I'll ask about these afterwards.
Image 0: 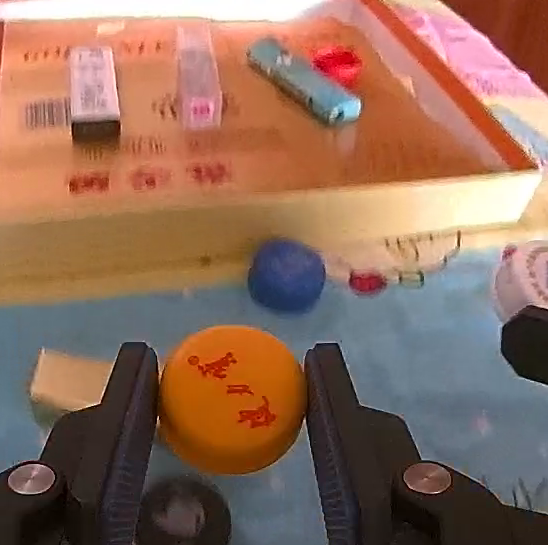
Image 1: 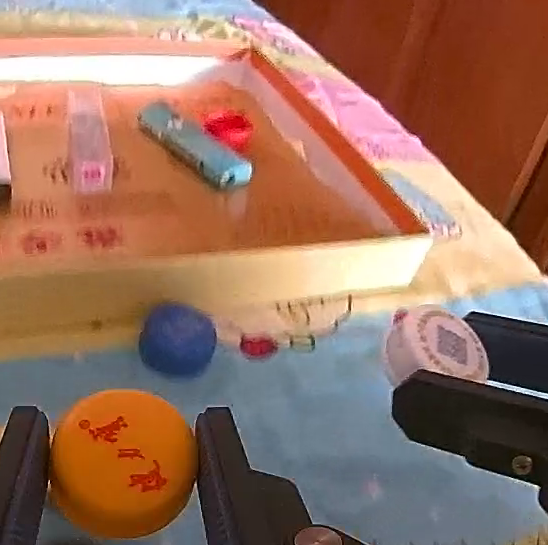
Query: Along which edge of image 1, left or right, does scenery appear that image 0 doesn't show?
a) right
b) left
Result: a) right
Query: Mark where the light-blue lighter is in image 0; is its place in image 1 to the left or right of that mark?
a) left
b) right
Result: a) left
